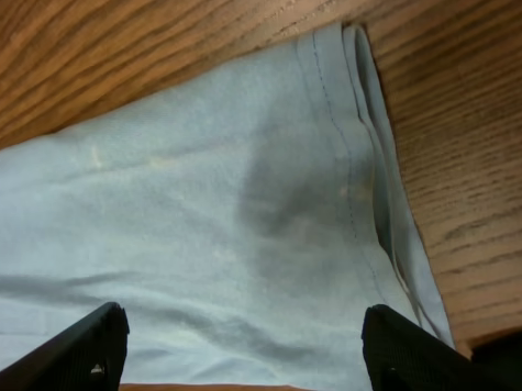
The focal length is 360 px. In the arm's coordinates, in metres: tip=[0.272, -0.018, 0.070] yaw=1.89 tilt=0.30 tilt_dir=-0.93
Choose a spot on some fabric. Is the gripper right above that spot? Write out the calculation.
Fabric: at (207, 209)
Where the gripper would land: (295, 184)
Gap right in the image ≈ -0.044 m
Gap up in the image ≈ -0.021 m
Image right, in the arm's axes = (cos(yaw), sin(yaw)) = (cos(1.89), sin(1.89)) = (-0.314, 0.949)
Image up, in the arm's axes = (-sin(yaw), cos(yaw)) = (-0.949, -0.314)
Move = gap right × image right + gap up × image up = -0.044 × (-0.314, 0.949) + (-0.021) × (-0.949, -0.314) = (0.034, -0.035) m
Goal = tip + move = (0.272, -0.018) + (0.034, -0.035) = (0.306, -0.053) m
Length of the move = √(0.034² + (-0.035)²) = 0.049 m
Lined up (within 0.02 m)? 0.049 ≥ 0.02, so no
